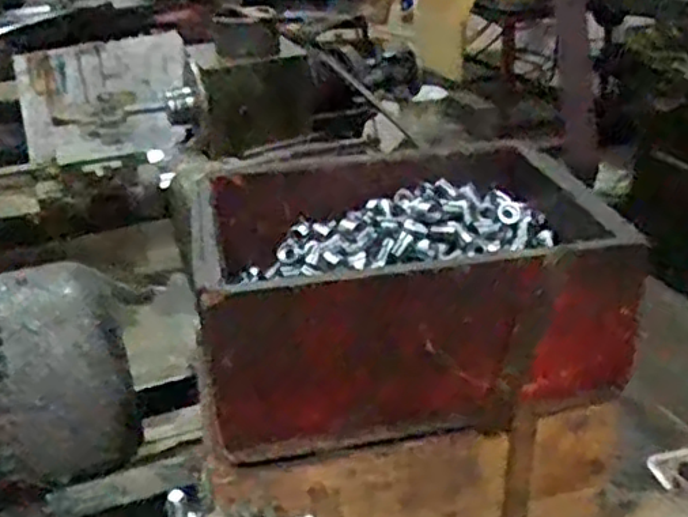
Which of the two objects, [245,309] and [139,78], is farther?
[139,78]

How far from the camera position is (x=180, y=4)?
8.444 feet

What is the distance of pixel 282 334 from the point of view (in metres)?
0.608

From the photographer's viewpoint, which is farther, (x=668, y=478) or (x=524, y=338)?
(x=668, y=478)

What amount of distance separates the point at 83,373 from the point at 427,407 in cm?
27.7

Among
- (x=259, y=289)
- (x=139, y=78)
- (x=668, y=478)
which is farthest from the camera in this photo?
(x=139, y=78)

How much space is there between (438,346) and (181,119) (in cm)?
85.5

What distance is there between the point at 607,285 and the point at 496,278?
100 mm

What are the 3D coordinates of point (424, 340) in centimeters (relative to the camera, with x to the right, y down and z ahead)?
(6.2, 6.3, 62.5)

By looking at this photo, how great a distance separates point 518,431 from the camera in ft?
2.282

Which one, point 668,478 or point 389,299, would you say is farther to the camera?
point 668,478

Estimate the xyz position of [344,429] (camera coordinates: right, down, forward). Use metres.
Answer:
(0.001, 0.136, 0.653)

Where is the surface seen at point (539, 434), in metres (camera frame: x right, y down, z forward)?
(0.167, 0.151, 0.701)

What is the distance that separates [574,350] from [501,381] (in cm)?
6.6

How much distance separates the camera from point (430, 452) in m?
0.684

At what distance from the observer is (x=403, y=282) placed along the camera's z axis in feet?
1.962

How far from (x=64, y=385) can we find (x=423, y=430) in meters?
0.290

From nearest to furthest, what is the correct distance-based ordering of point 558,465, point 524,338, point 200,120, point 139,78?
point 524,338 < point 558,465 < point 200,120 < point 139,78

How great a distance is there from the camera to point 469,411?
671 millimetres

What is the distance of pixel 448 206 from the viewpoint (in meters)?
0.760

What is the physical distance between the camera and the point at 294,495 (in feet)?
2.193

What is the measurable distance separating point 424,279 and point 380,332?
0.055 metres

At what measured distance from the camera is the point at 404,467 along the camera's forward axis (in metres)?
0.685
